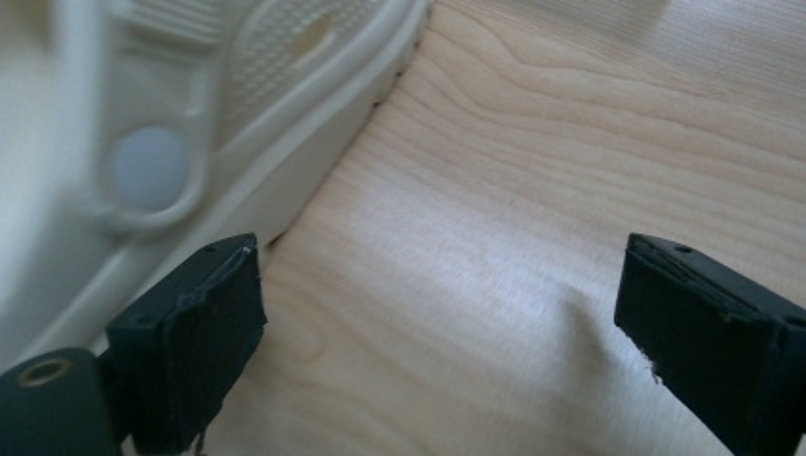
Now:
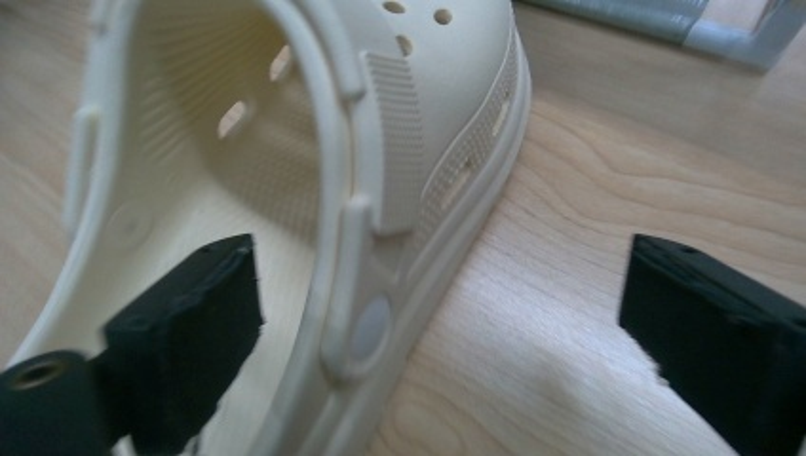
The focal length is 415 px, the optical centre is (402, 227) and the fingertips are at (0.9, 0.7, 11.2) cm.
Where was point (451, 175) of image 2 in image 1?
[298, 23]
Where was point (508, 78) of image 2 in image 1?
out of view
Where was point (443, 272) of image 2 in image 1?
[305, 151]
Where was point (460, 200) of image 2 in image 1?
[324, 65]
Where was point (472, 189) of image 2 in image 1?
[341, 56]
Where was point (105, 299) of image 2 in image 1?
out of view
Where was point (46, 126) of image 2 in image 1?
out of view
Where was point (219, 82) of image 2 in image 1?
out of view
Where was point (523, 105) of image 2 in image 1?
out of view
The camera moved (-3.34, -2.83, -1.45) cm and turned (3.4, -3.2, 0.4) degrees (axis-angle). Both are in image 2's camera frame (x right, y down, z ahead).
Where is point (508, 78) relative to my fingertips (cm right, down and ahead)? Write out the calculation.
Match in image 1: out of view, so can't triangulate
Estimated depth ≈ 14.7 cm
Right of the camera = (x - centre x) · depth / focal length = (508 - 402) · 14.7 / 415 = 3.8 cm
Down from the camera = (y - centre y) · depth / focal length = (78 - 227) · 14.7 / 415 = -5.3 cm
Offset = (right, down, depth) - fingertips = (3.8, -5.3, 14.7) - (0.9, 0.7, 11.2) = (2.9, -6.0, 3.5) cm
Between the fingers? no
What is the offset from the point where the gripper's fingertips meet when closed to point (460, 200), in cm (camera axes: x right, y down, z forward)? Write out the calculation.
Match in image 1: (324, 65)
Lens distortion: small
With the camera's turn undone = (324, 65) rotated by (-3.4, 3.2, -0.4) degrees = (348, 95)
Shift in x = 348 - 460 = -112 px
Pixels from centre = 348 - 402 = -54 px
Depth = (focal length · move right - pixels from centre · move ahead) / shift = (415 · (-3.34) - (-54) · (-1.45)) / (-112) = (-1386.1 - 78.3) / (-112) = -1464.4 / (-112) = 13.1 cm
Right of the camera = (x - centre x) · depth / focal length = (460 - 402) · 13.1 / 415 = 1.8 cm
Down from the camera = (y - centre y) · depth / focal length = (200 - 227) · 13.1 / 415 = -0.9 cm
Offset = (right, down, depth) - fingertips = (1.8, -0.9, 13.1) - (0.9, 0.7, 11.2) = (0.9, -1.6, 1.9) cm
Between the fingers? no
